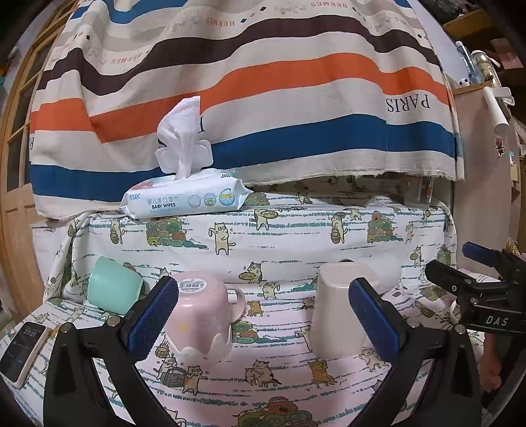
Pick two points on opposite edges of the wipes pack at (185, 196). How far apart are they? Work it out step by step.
Real span ≈ 5.7 cm
Endpoints: (184, 178), (187, 214)
Apparent span = √((187 − 184)² + (214 − 178)²) = 36 px
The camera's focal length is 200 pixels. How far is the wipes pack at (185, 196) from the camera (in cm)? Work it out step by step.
Distance = focal length × real span / apparent span = 200 × 5.7 / 36 = 31.7 cm
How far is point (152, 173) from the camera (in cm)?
36.5
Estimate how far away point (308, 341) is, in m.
0.23
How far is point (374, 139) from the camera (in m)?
0.30
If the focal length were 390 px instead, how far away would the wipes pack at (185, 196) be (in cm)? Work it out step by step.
Distance = focal length × real span / apparent span = 390 × 5.7 / 36 = 61.8 cm
